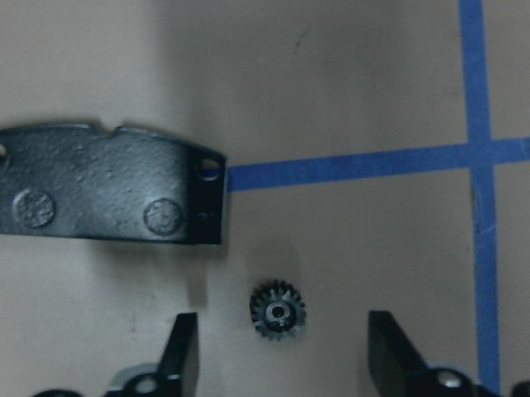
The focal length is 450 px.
Prompt: displacement to the bearing gear, fingertip origin, gripper axes
Reply in plain English.
Response: The move is 0.001 meters left, 0.004 meters up and 0.018 meters forward.

